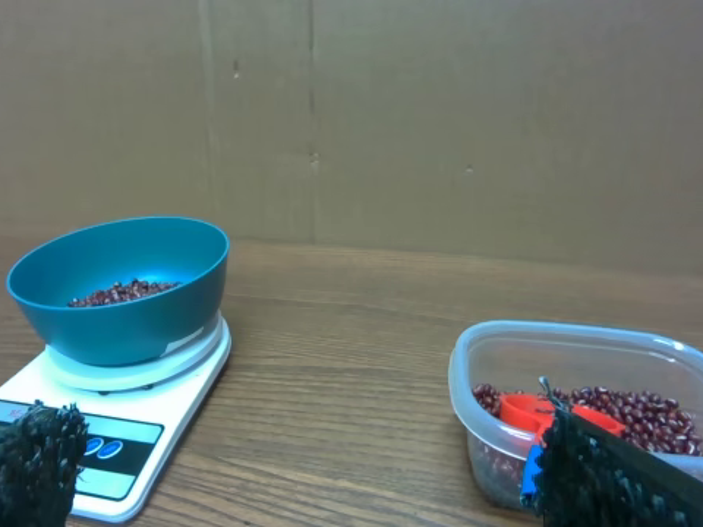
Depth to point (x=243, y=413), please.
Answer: Approximately 14.0 in.
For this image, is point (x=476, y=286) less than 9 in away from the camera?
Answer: no
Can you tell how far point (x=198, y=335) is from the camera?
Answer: I'd say 14.4 in.
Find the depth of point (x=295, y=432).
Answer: Its depth is about 13.4 in.
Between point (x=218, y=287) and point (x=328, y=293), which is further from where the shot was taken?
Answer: Point (x=328, y=293), I'd say.
